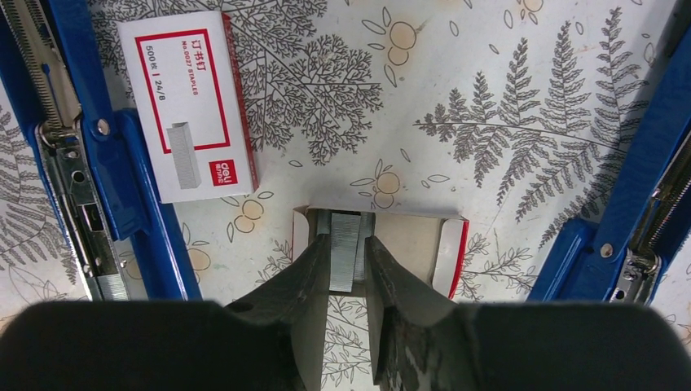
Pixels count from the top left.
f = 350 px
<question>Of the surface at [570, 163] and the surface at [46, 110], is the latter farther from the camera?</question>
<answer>No</answer>
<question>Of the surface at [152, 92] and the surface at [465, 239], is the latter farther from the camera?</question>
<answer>Yes</answer>
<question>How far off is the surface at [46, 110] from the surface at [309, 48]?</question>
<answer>Around 9.4cm</answer>
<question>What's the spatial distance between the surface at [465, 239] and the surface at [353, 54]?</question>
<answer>Around 9.3cm</answer>
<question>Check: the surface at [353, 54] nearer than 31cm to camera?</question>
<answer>Yes</answer>
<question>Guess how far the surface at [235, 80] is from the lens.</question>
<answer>Around 13.5cm</answer>
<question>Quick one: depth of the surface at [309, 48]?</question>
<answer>Around 13.9cm</answer>
